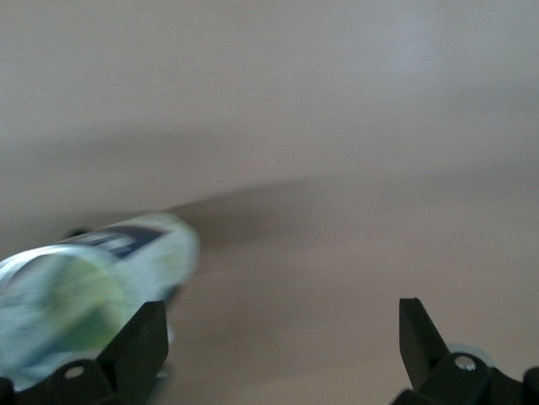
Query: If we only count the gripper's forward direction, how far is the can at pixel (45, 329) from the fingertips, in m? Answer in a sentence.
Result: Only counting the approach direction, the can at pixel (45, 329) is forward of the fingertip plane by 0.050 metres.
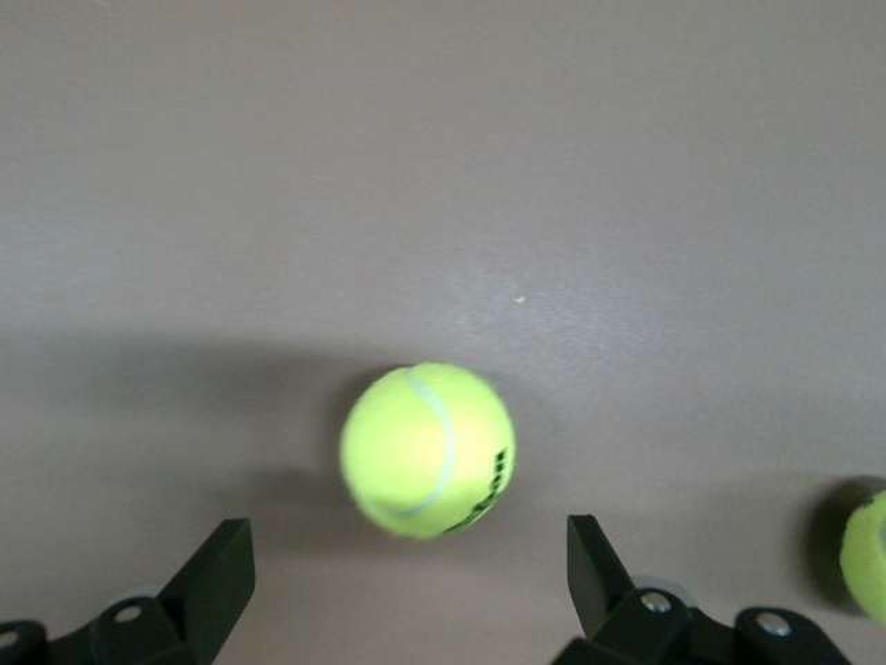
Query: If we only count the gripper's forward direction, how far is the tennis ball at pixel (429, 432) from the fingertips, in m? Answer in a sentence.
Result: Only counting the approach direction, the tennis ball at pixel (429, 432) is forward of the fingertip plane by 0.031 metres.
